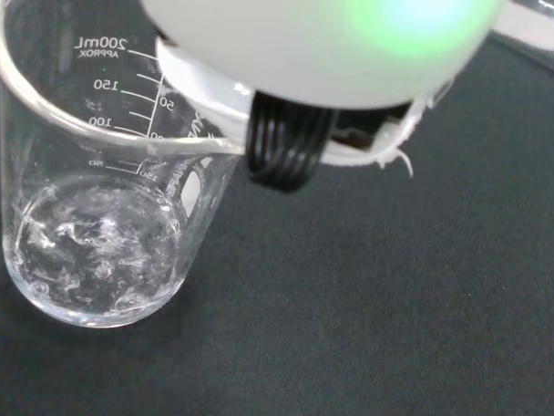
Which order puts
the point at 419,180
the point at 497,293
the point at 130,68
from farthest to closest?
the point at 419,180, the point at 497,293, the point at 130,68

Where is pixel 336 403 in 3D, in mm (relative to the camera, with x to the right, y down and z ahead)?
(22, 72, 205)

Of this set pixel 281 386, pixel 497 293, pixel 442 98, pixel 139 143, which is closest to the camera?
pixel 139 143

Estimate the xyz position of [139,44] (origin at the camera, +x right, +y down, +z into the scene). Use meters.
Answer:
(-0.042, -0.050, 0.171)

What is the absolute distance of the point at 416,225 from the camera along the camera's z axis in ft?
0.916

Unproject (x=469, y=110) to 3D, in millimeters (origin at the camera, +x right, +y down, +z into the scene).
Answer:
(126, -64, 364)

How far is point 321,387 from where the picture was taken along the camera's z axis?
0.679ft

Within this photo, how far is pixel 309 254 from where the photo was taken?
0.242m

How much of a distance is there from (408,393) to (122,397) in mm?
109

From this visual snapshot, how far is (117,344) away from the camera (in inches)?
7.42

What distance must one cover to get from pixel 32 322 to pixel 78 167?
0.081 metres

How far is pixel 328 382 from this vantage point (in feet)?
0.686

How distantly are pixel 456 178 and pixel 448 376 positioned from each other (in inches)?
4.87

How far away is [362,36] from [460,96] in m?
0.323

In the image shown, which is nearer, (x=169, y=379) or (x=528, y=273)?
(x=169, y=379)

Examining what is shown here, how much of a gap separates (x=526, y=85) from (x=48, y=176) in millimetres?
380

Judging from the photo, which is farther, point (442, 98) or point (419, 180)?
point (442, 98)

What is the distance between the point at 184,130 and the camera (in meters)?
0.191

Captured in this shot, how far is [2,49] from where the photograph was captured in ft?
0.390

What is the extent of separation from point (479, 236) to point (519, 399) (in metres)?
0.086

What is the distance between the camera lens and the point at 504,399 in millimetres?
235

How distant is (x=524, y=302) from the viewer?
0.275 m

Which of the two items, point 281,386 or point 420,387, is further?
point 420,387
